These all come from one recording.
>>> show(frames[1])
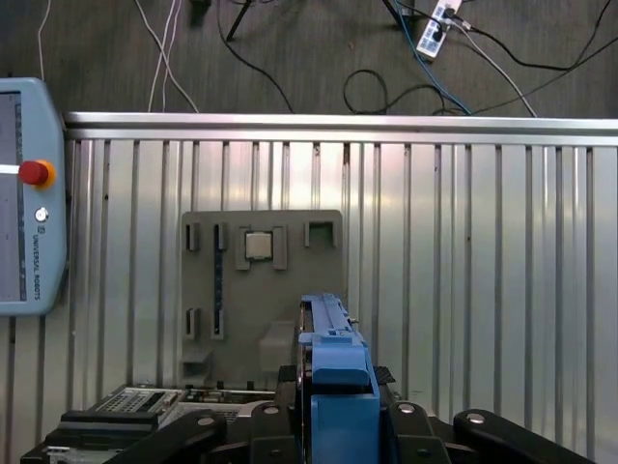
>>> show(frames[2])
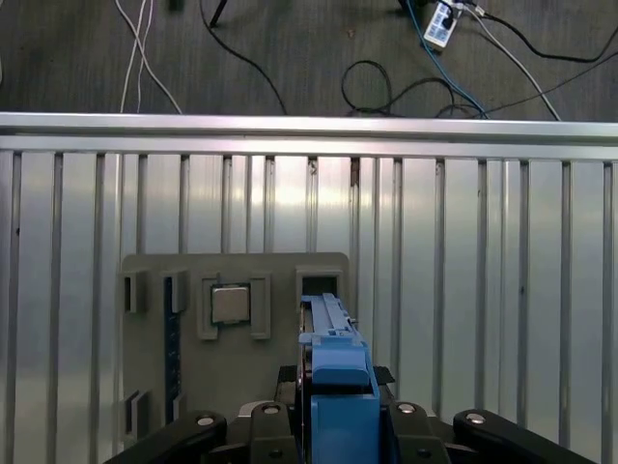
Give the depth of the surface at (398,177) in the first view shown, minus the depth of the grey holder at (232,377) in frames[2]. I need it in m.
0.158 m.

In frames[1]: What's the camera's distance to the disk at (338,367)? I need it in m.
0.125 m.

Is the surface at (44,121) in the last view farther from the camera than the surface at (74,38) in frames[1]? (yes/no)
No.

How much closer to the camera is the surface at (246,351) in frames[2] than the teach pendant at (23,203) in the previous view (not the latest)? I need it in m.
0.125 m.

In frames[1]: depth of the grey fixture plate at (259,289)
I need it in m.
0.490 m.

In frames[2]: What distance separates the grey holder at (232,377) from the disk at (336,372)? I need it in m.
0.249 m.

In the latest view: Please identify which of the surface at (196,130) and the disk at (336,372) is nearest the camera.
The disk at (336,372).

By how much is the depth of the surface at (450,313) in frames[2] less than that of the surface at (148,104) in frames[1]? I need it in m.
1.010 m.

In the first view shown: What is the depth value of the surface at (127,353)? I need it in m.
0.501 m.

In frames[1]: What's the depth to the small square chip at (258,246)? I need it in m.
0.484 m.

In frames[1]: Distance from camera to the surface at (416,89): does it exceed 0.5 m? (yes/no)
Yes.

